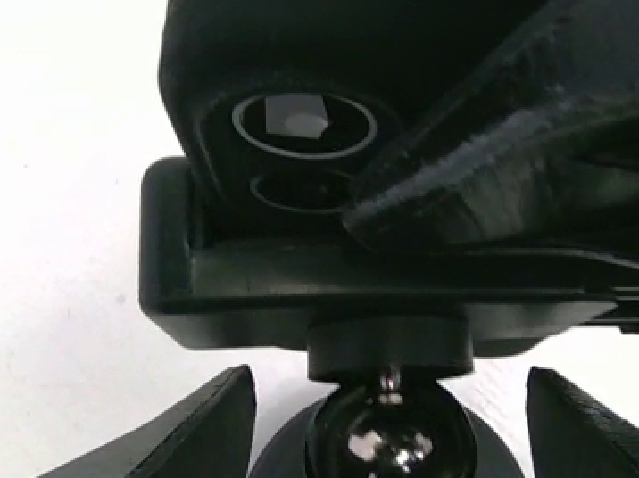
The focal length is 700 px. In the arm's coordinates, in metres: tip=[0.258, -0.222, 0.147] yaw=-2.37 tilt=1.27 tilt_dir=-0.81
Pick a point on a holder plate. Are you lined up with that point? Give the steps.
Holder plate: at (411, 295)
Where the gripper would land, going straight down: (389, 384)
Offset right in the image ≈ 0.001 m
Offset up in the image ≈ 0.000 m
Image right, in the arm's axes = (cos(yaw), sin(yaw)) = (cos(-2.37), sin(-2.37)) = (-0.717, -0.697)
Image up, in the arm's axes = (-sin(yaw), cos(yaw)) = (0.697, -0.717)
Move = offset right × image right + offset up × image up = 0.001 × (-0.717, -0.697) + 0.000 × (0.697, -0.717) = (-0.001, -0.001) m
Goal = tip + move = (0.258, -0.222) + (-0.001, -0.001) = (0.257, -0.223) m
Length of the move = √((-0.001)² + (-0.001)²) = 0.001 m
Lined up (within 0.02 m)? 0.001 < 0.02, so yes
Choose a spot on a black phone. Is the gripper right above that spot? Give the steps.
Black phone: at (290, 43)
Where the gripper would land, going straight down: (389, 384)
Offset right in the image ≈ -0.013 m
Offset up in the image ≈ 0.010 m
Image right, in the arm's axes = (cos(yaw), sin(yaw)) = (cos(-2.37), sin(-2.37)) = (-0.717, -0.697)
Image up, in the arm's axes = (-sin(yaw), cos(yaw)) = (0.697, -0.717)
Move = offset right × image right + offset up × image up = -0.013 × (-0.717, -0.697) + 0.010 × (0.697, -0.717) = (0.016, 0.002) m
Goal = tip + move = (0.258, -0.222) + (0.016, 0.002) = (0.274, -0.220) m
Length of the move = √(0.016² + 0.002²) = 0.016 m
Lined up (within 0.02 m)? 0.016 < 0.02, so yes
